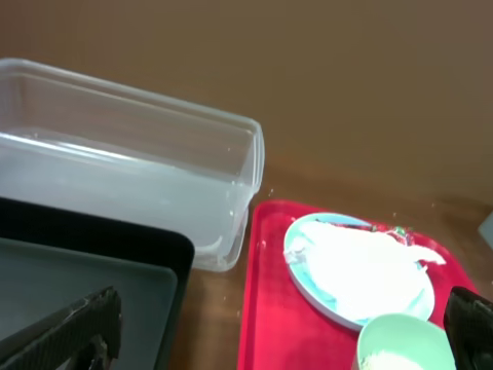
The side offset from the fingertips to the shallower matte black rectangular tray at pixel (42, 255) works out to 0.221 meters left.
The z-distance from the camera to the shallower matte black rectangular tray is 0.300 meters.
